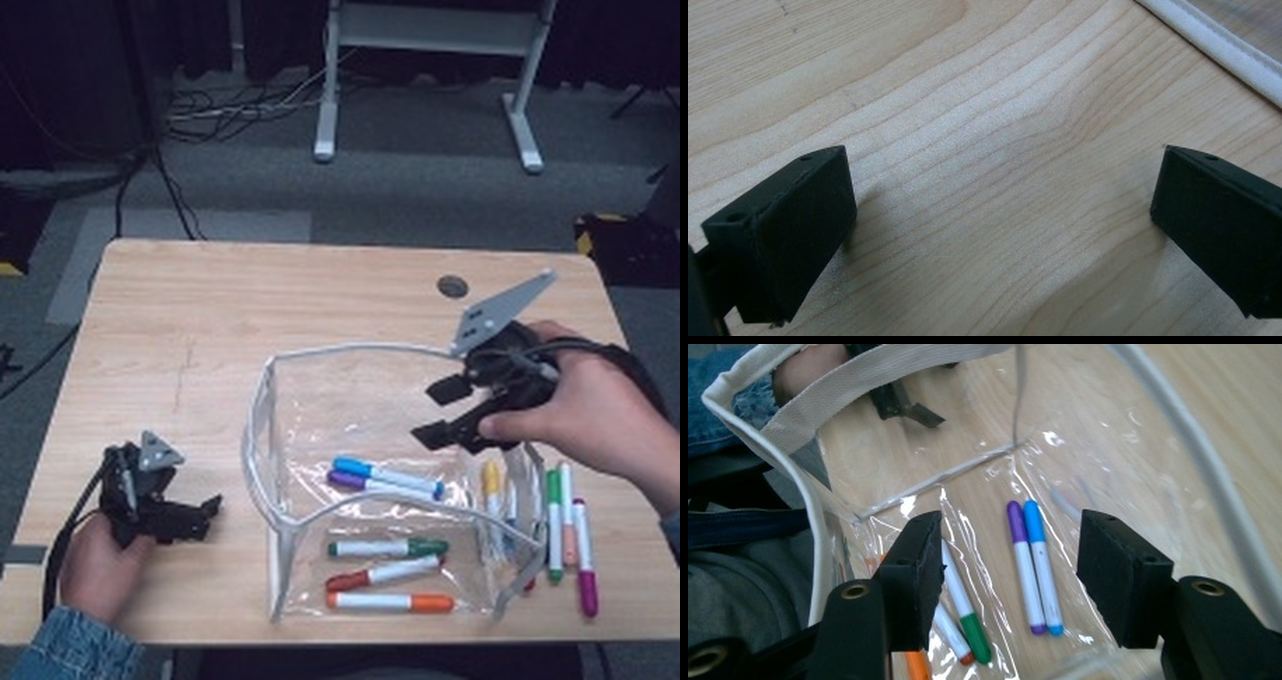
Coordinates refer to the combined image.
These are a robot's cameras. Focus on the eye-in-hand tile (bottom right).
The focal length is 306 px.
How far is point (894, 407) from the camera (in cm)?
32.0
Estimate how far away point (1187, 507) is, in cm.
32.2
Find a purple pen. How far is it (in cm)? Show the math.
Location: (1023, 565)
Endpoints: (1011, 503), (1039, 635)
Size in the image = sqrt((1039 - 1011)^2 + (635 - 503)^2) = 135 px
Physical size: about 13.1 cm
Depth = focal length * physical size / size in the image = 306 * 13.1 / 135 = 29.7 cm
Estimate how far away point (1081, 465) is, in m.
0.346
